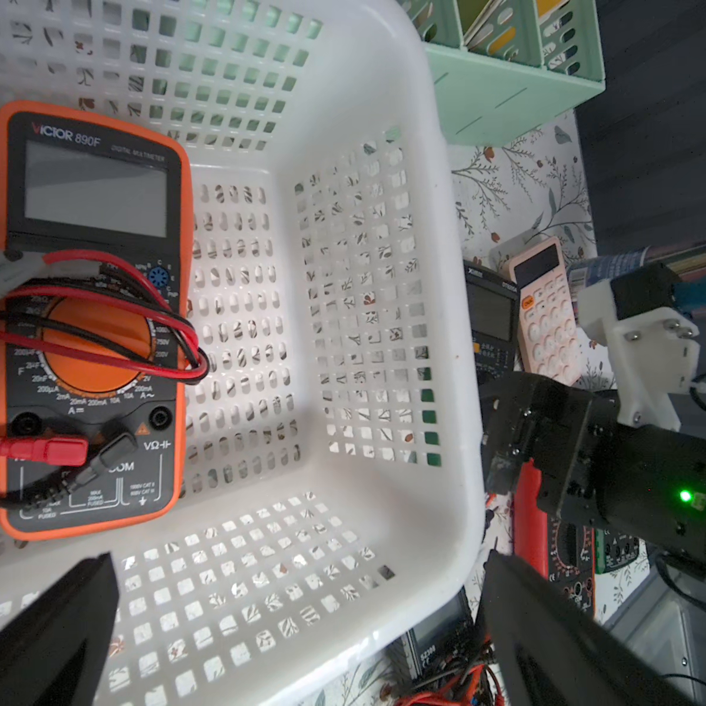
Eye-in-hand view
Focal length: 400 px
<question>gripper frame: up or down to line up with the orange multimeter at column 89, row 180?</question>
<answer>To aim directly at the orange multimeter at column 89, row 180, the end effector must shift, in its own frame, up.</answer>
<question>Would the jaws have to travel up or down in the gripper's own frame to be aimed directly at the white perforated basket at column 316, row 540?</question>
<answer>In the tool frame, pointing straight at the white perforated basket at column 316, row 540 requires the gripper to move down.</answer>
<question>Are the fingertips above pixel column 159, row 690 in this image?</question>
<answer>Yes.</answer>
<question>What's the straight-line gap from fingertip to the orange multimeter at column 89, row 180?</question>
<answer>The fingertips are 6.7 inches from the orange multimeter at column 89, row 180.</answer>
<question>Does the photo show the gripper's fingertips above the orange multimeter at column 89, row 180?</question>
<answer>No.</answer>
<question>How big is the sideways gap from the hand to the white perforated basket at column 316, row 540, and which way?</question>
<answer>That's 0.5 inches right.</answer>
